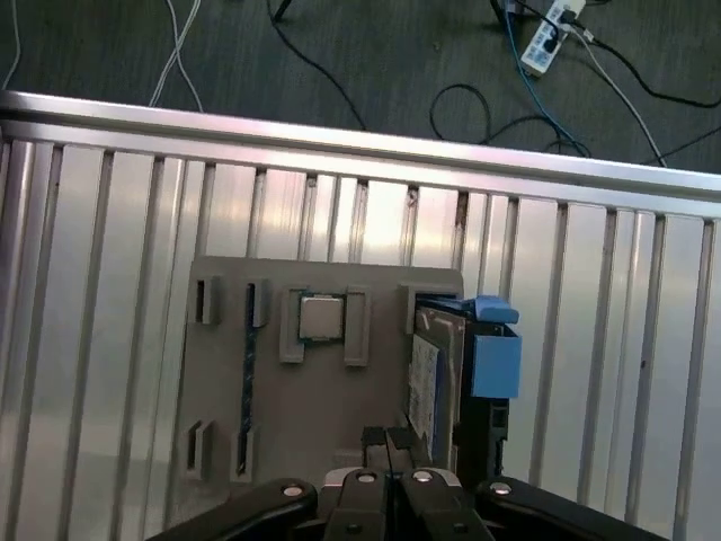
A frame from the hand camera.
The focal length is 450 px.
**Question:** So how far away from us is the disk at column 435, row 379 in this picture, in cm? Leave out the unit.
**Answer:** 23.6

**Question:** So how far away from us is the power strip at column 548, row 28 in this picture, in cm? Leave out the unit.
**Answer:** 117.8

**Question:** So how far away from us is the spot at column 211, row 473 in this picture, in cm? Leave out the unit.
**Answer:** 33.4

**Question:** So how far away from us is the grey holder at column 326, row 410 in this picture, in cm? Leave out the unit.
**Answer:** 33.7

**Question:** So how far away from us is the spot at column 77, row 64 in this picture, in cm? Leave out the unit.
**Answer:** 119.9

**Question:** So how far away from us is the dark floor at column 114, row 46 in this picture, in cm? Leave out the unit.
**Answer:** 119.9

